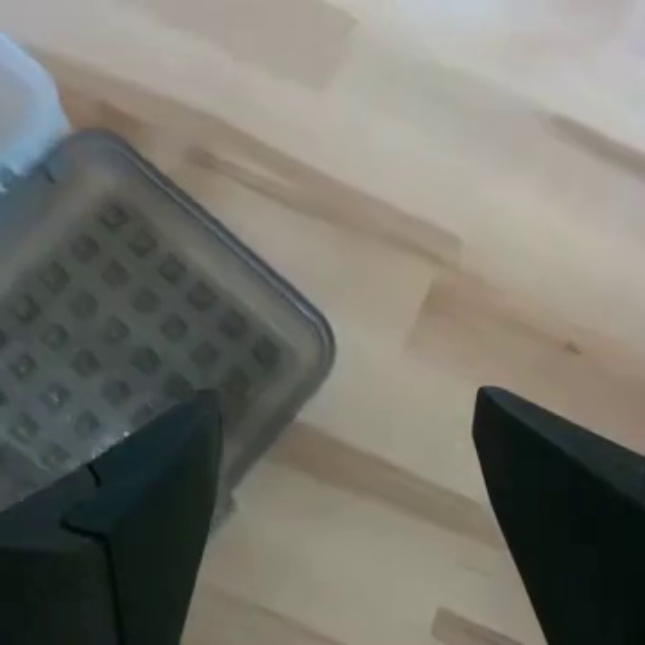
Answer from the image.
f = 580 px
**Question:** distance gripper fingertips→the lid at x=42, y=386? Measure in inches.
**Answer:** 6.7

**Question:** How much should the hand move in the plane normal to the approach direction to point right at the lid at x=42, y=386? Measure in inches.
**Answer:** left 4.6 and down 2.0

